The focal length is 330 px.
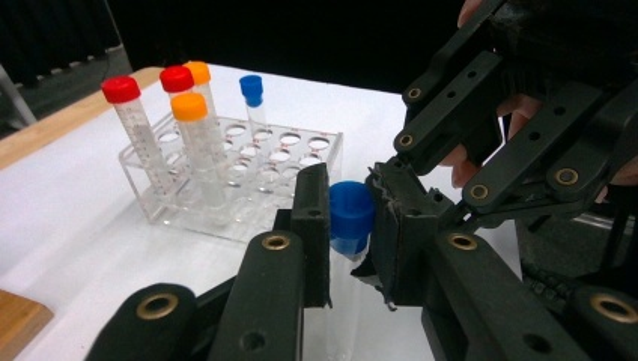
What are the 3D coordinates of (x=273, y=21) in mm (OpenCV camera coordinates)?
(-146, -505, 1032)

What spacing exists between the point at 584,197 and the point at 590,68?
42 millimetres

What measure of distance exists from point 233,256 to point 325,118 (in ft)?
0.748

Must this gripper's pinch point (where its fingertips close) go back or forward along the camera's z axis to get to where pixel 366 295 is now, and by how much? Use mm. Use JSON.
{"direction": "forward", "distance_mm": 122}

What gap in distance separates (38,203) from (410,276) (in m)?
0.361

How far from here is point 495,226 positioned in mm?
110

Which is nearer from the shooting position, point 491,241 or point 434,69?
point 434,69

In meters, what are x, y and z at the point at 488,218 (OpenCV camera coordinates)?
(0.054, 0.012, 0.105)

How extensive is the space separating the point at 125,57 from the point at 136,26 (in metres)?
1.091

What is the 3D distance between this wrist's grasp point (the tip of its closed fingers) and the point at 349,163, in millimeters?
242

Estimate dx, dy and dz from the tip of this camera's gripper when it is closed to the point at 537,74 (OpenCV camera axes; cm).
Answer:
(7.0, -4.6, 0.5)

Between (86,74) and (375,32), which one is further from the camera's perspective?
(86,74)

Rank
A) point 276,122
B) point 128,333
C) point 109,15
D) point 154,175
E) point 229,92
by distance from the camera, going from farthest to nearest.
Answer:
point 109,15
point 229,92
point 276,122
point 154,175
point 128,333

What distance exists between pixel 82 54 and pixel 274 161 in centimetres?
244.7

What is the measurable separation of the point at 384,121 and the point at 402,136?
0.977 ft

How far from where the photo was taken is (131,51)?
130.1 centimetres

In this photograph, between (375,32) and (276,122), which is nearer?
(276,122)

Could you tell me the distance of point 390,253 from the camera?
0.263ft

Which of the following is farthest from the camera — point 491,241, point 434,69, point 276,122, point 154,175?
point 276,122

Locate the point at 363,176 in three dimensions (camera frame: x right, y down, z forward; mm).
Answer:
(45, -4, 336)

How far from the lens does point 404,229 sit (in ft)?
0.243

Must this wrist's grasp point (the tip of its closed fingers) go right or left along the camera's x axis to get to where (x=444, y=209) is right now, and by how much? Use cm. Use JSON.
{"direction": "right", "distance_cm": 3.1}

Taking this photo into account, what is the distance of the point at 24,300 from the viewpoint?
21.4 cm

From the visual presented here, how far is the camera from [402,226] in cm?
7.4

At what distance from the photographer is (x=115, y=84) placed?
208 millimetres

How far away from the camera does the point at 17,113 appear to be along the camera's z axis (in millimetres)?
1407

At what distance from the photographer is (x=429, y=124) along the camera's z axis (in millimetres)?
125
